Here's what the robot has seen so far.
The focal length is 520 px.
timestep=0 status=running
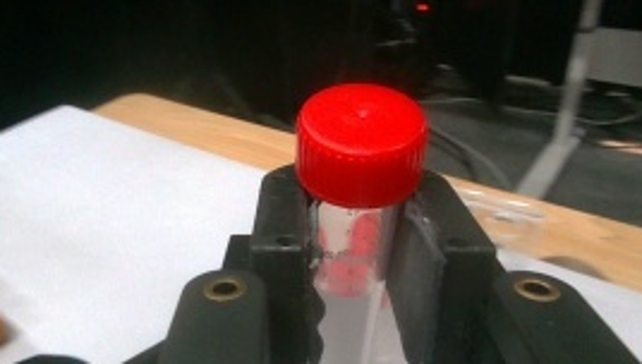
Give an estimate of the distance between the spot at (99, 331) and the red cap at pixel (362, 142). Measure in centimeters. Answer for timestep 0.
29.1 cm

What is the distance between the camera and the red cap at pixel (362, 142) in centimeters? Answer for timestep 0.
7.3 cm

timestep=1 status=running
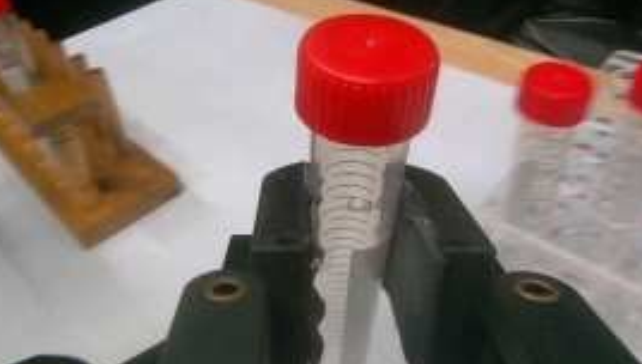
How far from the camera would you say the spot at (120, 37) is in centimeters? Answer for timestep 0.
139.3 cm

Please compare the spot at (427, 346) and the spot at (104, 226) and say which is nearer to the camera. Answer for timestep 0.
the spot at (427, 346)

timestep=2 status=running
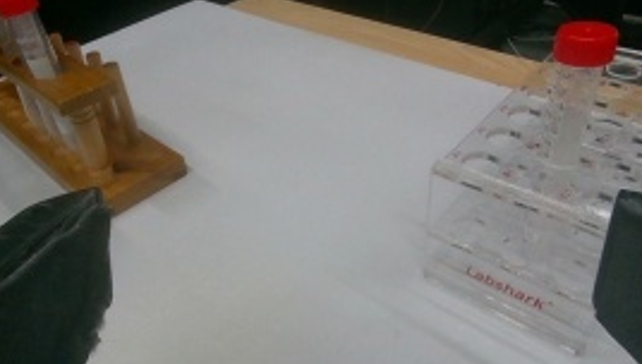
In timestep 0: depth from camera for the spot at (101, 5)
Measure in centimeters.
131.3 cm

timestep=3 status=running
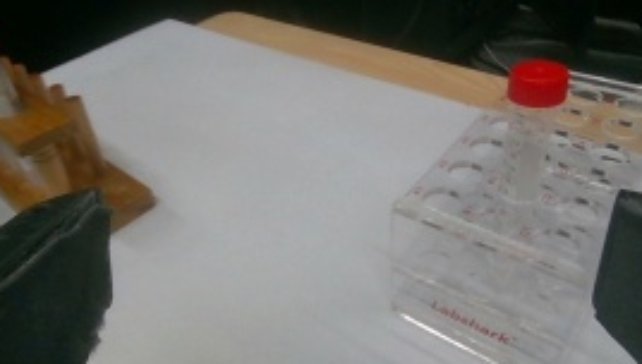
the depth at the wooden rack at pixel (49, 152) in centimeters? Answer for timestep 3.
28.9 cm

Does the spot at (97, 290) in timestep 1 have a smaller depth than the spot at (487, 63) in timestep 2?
yes

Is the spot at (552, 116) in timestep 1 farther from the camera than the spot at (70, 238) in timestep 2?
yes

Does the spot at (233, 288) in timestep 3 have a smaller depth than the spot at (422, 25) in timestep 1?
yes

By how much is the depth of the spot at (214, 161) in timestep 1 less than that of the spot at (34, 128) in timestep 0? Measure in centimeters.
21.0 cm

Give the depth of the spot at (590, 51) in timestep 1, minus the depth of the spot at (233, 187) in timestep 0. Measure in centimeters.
123.7 cm

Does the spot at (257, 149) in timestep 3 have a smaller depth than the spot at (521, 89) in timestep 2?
no

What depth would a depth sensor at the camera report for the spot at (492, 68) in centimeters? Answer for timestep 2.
49.2 cm

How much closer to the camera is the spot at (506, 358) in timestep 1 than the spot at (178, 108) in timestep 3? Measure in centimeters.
38.9 cm

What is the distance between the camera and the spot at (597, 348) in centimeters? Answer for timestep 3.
24.7 cm

